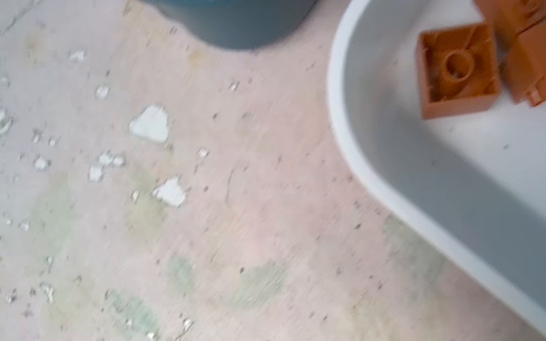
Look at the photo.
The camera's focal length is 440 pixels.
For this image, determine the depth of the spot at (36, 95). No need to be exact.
~26 centimetres
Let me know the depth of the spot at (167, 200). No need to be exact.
~23 centimetres
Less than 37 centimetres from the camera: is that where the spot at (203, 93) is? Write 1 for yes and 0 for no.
1
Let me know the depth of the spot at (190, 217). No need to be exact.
~23 centimetres
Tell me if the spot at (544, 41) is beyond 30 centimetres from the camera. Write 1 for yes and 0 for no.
0
